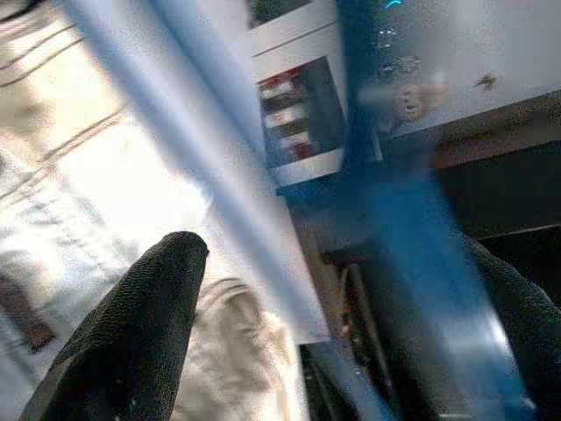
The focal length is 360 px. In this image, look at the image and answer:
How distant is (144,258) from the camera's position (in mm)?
82

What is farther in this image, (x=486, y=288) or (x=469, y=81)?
(x=469, y=81)

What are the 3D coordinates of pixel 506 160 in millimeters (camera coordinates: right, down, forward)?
(601, -122, 937)

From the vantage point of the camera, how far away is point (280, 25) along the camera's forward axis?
915 mm

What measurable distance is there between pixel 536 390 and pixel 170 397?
67 millimetres

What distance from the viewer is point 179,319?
0.261 ft

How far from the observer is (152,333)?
6.8 centimetres

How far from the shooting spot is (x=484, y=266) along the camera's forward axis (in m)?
0.07

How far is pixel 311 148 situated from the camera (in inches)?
40.95

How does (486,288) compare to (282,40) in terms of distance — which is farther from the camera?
(282,40)

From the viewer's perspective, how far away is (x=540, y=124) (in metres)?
1.03

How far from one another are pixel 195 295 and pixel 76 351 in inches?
1.37

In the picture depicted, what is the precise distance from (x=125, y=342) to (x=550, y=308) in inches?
3.00

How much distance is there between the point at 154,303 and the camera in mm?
71

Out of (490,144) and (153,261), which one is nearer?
(153,261)

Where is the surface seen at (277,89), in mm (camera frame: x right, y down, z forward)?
(-8, -339, 1021)

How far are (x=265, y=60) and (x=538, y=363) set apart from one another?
0.99 metres
